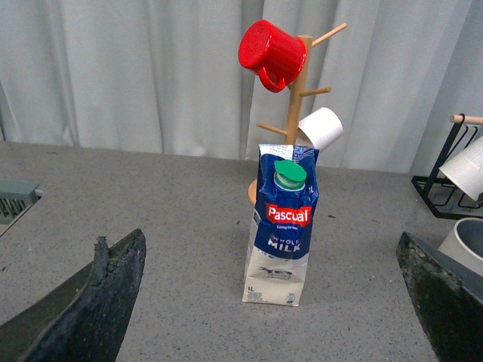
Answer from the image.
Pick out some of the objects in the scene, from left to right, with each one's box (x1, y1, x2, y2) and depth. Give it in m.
- red mug: [238, 20, 306, 93]; 0.403 m
- blue milk carton: [243, 145, 319, 306]; 0.296 m
- wooden mug tree: [248, 23, 347, 206]; 0.471 m
- white cup: [296, 107, 343, 151]; 0.509 m
- black dish rack: [411, 114, 483, 219]; 0.628 m
- white cup: [438, 218, 483, 276]; 0.411 m
- white cup: [440, 137, 483, 201]; 0.511 m

